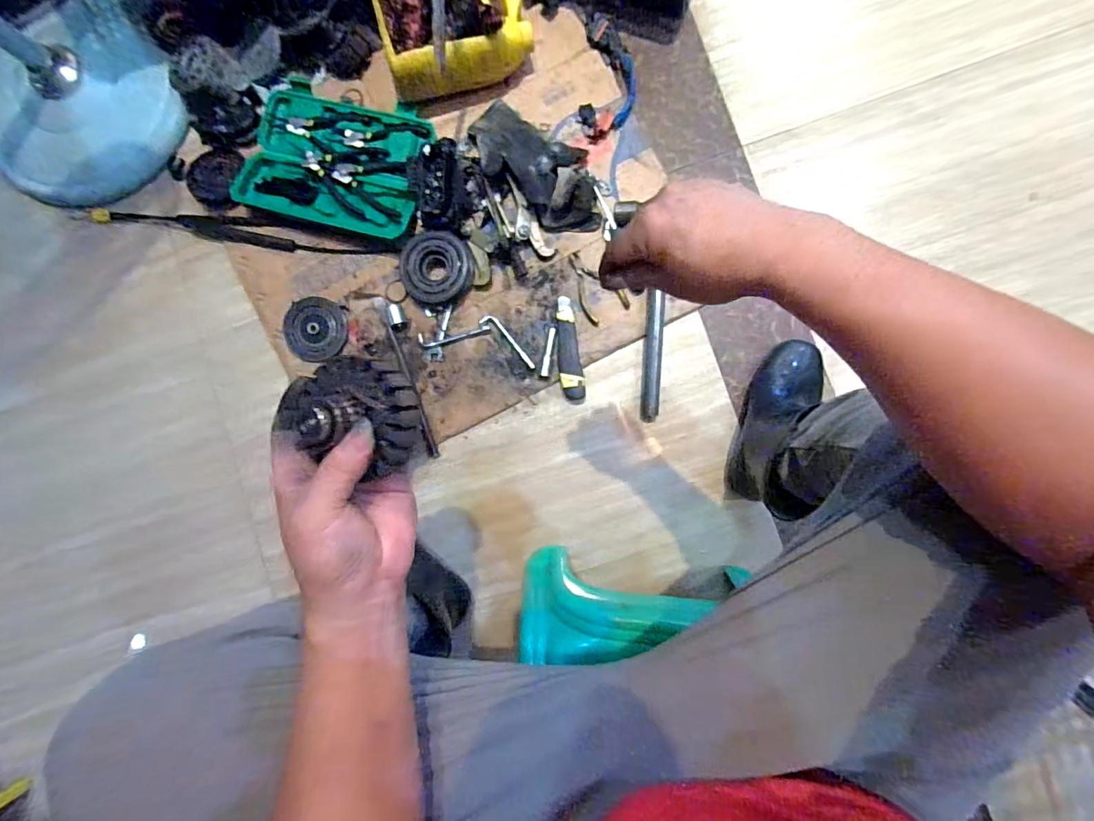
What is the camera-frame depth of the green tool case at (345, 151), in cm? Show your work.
Opposite edges: (247, 160), (416, 210)
Real size across the line of sight ≈ 28.4 cm
Size in pixels = sqrt((416 - 247)^2 + (210 - 160)^2) = 176 px
Focal length ≈ 480 px
Distance = focal length * real size / size in pixels = 480 * 28.4 / 176 = 77.5 cm
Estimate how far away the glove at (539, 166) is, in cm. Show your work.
Opposite edges: (472, 122), (596, 227)
Real size across the line of sight ≈ 24.8 cm
Size in pixels = sqrt((596 - 472)^2 + (227 - 122)^2) = 162 px
Distance = focal length * real size / size in pixels = 480 * 24.8 / 162 = 73.5 cm
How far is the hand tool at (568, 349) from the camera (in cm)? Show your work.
Opposite edges: (559, 296), (575, 403)
Real size across the line of sight ≈ 16.9 cm
Size in pixels = sqrt((575 - 559)^2 + (403 - 296)^2) = 108 px
Distance = focal length * real size / size in pixels = 480 * 16.9 / 108 = 75.1 cm
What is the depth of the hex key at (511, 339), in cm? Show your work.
Opposite edges: (482, 317), (536, 367)
Real size across the line of sight ≈ 11.6 cm
Size in pixels = sqrt((536 - 482)^2 + (367 - 317)^2) = 74 px
Distance = focal length * real size / size in pixels = 480 * 11.6 / 74 = 75.2 cm
